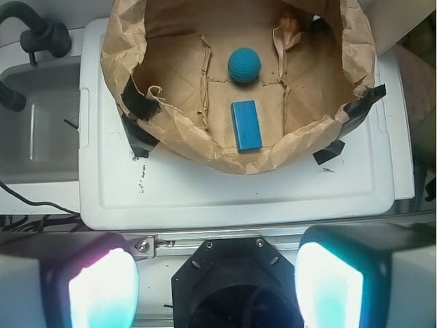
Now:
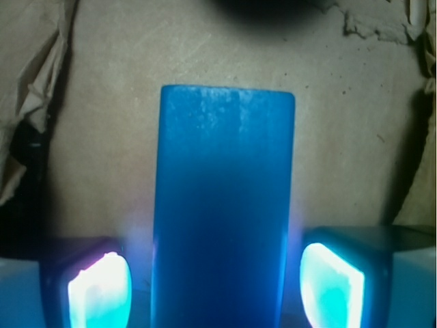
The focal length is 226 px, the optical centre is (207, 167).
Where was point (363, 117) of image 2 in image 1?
[270, 102]
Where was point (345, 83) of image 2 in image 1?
[264, 96]
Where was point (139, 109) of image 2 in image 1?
[225, 110]
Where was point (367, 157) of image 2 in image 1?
[273, 110]
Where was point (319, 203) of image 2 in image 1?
[264, 121]
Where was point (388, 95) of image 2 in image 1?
[275, 96]
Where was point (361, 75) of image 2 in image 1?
[268, 93]
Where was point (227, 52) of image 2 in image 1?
[239, 97]
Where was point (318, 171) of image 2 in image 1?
[262, 114]
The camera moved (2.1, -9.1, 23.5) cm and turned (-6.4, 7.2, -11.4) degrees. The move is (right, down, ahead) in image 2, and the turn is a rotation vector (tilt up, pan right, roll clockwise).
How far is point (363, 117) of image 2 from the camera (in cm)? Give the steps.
Match in image 1: (270, 102)
Lens distortion: too large to triangulate
Depth by eye: about 6.1 cm
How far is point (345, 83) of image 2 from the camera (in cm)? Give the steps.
Match in image 1: (264, 96)
Lens distortion: too large to triangulate
Depth by eye: about 6.0 cm
